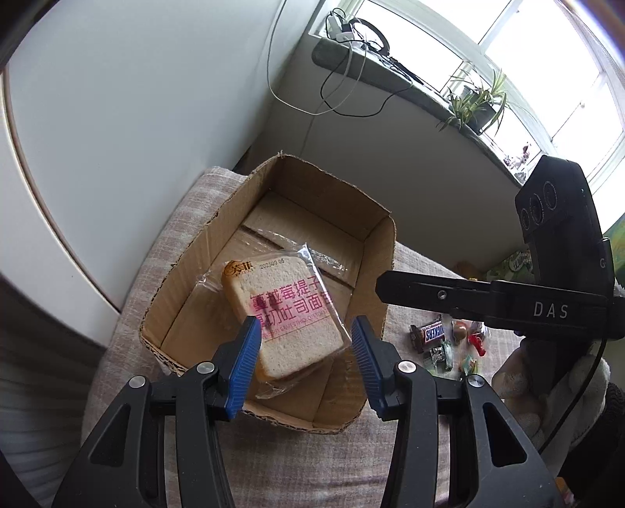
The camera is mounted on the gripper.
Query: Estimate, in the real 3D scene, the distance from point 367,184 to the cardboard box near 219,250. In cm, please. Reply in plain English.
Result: Roughly 59.9 cm.
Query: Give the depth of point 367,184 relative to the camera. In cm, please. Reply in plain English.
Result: 71.6 cm from the camera.
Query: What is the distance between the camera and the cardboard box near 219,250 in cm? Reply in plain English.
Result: Depth: 23.7 cm.
